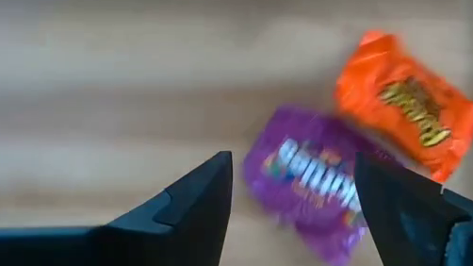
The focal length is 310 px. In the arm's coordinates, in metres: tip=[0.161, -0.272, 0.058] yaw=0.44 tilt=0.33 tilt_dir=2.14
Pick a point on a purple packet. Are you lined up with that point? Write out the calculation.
Purple packet: pixel (312, 177)
Spot straight below the gripper: (296, 141)
Error right in the image ≈ 0.009 m
Error up in the image ≈ -0.020 m
Image right, in the arm's axes = (cos(yaw), sin(yaw)) = (cos(0.44), sin(0.44)) = (0.905, 0.426)
Image up, in the arm's axes = (-sin(yaw), cos(yaw)) = (-0.426, 0.905)
Move = error right · image right + error up · image up = 0.009 · (0.905, 0.426) + (-0.020) · (-0.426, 0.905) = (0.017, -0.014) m
Goal = tip + move = (0.161, -0.272) + (0.017, -0.014) = (0.178, -0.286) m
Length of the move = √(0.017² + (-0.014)²) = 0.022 m
Lined up (within 0.02 m)? 0.022 ≥ 0.02, so no
